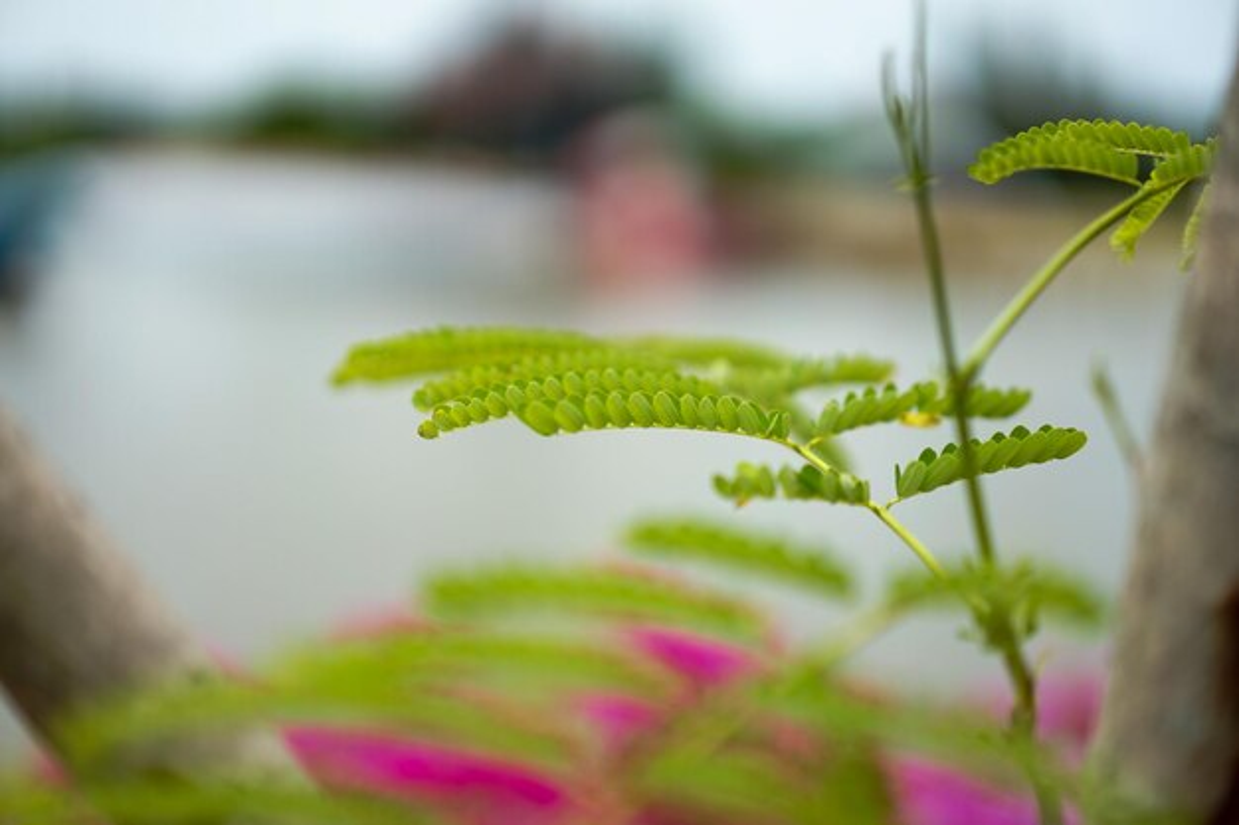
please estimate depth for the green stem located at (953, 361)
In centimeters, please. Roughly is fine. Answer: 41 centimeters
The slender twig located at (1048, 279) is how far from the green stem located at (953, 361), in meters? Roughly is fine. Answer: 0.03 meters
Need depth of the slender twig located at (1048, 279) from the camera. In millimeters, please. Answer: 419 millimeters
